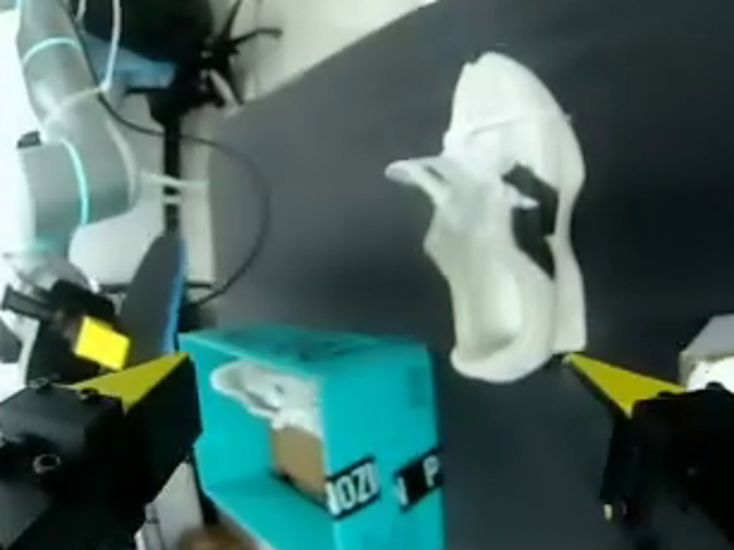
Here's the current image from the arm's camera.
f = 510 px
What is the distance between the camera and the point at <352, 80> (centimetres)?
63.8 cm
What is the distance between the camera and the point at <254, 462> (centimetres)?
85.8 cm
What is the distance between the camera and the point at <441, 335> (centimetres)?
56.6 cm
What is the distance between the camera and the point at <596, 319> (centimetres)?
41.9 cm
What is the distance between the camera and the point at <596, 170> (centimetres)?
40.2 cm
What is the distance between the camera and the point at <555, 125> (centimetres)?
40.2 cm
